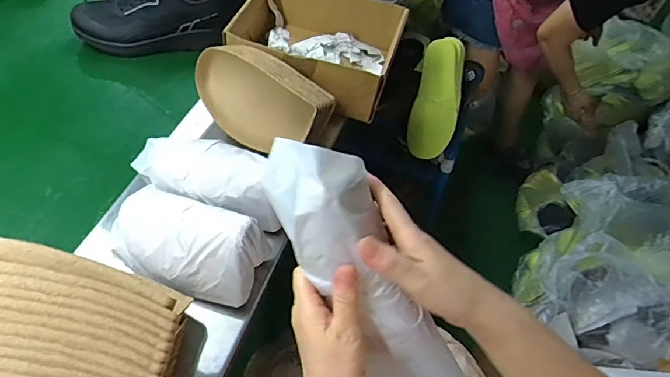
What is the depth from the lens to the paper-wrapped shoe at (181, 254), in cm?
55.1
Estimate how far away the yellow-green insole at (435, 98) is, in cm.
106.8
